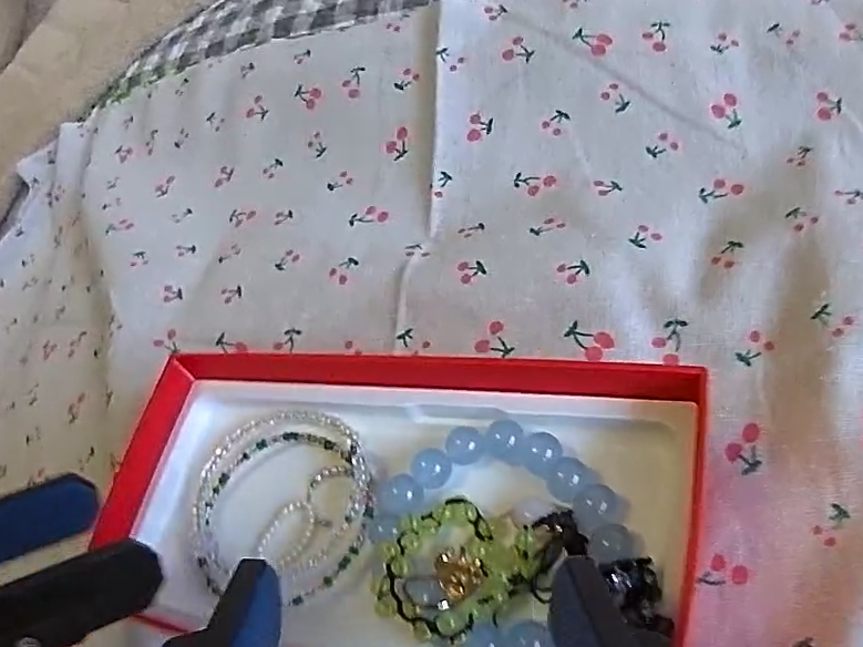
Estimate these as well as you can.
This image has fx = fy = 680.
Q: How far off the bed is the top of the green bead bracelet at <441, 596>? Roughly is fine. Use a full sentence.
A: Measured up from the bed, the highest point of the green bead bracelet at <441, 596> is at 44 millimetres.
